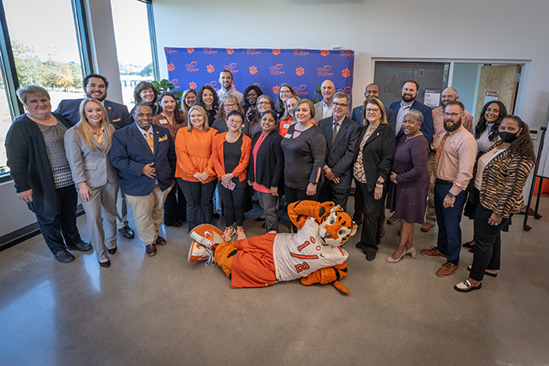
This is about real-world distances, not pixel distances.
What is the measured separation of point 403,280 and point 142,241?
9.14ft

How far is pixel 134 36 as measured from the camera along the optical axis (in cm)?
555

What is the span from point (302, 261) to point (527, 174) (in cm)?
188

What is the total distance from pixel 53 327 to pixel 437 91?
5.98 m

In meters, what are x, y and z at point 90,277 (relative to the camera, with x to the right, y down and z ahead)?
(-1.83, 0.94, 3.06)

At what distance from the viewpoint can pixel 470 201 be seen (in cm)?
301

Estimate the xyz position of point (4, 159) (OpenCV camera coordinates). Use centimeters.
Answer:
(-330, -28, 376)

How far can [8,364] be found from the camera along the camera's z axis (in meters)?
2.11

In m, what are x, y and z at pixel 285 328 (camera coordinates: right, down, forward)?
(0.08, 1.13, 2.40)

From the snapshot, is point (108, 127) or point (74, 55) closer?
point (108, 127)

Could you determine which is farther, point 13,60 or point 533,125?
point 533,125

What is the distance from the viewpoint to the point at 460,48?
4.95m

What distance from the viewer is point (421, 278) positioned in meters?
3.03

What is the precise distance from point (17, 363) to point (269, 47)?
5.22m

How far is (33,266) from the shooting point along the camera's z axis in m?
3.27

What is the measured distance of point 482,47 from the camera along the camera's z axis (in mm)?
4902

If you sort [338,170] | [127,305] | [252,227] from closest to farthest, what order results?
[127,305] < [338,170] < [252,227]

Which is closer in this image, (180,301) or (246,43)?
(180,301)

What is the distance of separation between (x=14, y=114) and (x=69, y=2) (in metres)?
1.88

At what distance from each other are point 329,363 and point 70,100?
3733mm

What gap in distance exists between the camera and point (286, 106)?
3793 millimetres

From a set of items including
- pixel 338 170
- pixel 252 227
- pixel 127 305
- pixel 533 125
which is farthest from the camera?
pixel 533 125

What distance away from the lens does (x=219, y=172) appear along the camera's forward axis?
3512mm
